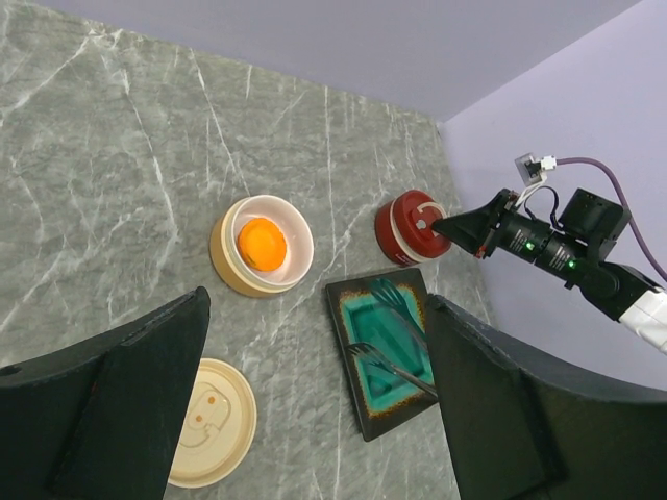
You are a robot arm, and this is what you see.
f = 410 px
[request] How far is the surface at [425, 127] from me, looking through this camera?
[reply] 88.5 cm
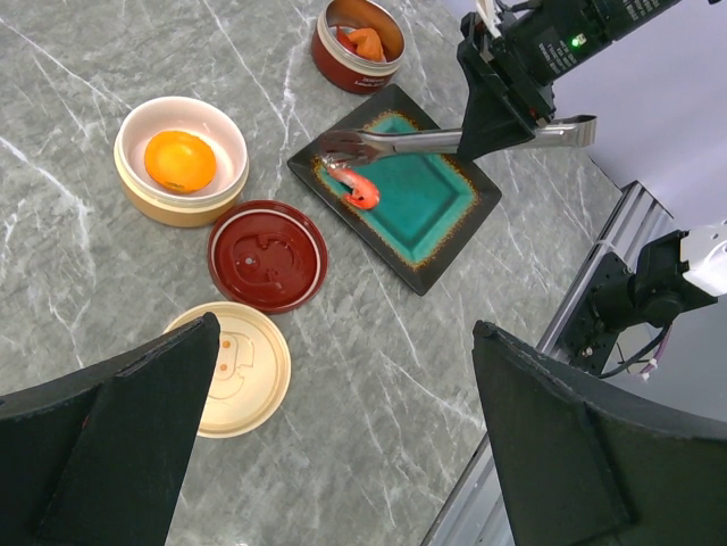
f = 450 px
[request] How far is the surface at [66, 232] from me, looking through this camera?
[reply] 38.9 cm
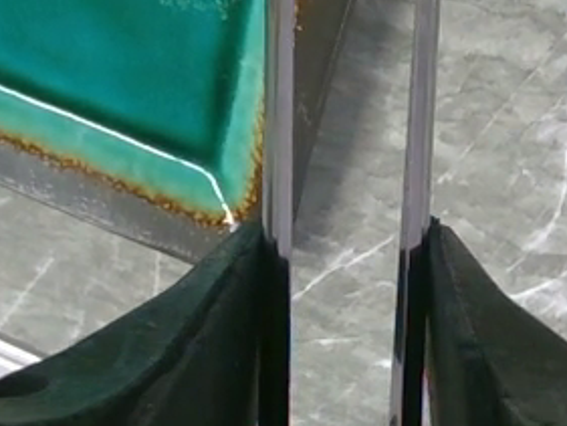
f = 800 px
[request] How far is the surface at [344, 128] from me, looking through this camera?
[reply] 31.3 cm
